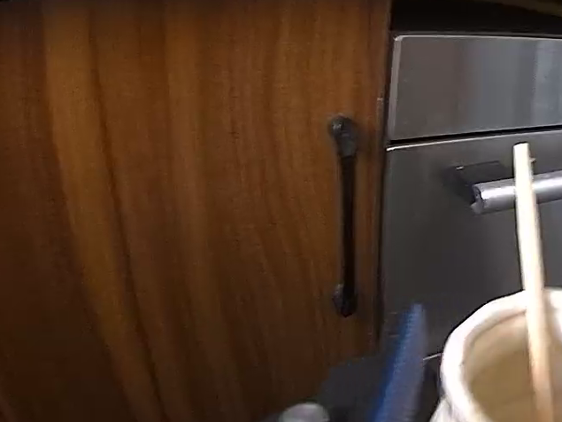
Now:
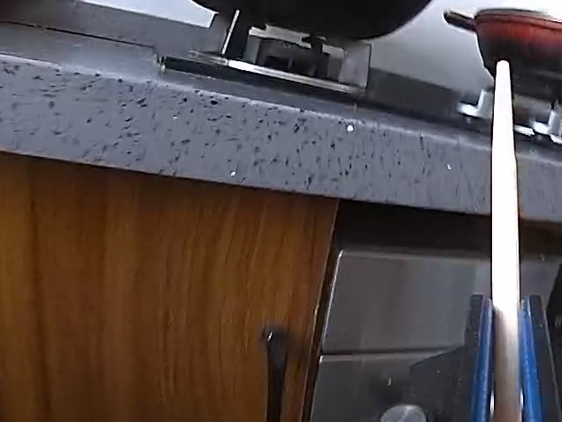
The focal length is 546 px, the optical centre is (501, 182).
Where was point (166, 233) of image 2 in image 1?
[226, 40]
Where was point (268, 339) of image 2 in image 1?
[336, 134]
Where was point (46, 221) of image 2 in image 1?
[105, 54]
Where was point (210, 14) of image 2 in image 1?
out of view
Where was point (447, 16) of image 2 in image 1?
out of view
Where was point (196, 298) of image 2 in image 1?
[261, 101]
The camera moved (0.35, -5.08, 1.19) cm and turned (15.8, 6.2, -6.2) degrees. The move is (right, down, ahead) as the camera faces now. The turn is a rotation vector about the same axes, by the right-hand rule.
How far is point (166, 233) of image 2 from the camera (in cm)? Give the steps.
Same point in image 1: (226, 40)
Lens distortion: too large to triangulate
Depth by eye ≈ 25.7 cm
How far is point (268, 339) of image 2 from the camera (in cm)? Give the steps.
Same point in image 1: (336, 134)
Lens distortion: too large to triangulate
Depth by eye ≈ 29.8 cm
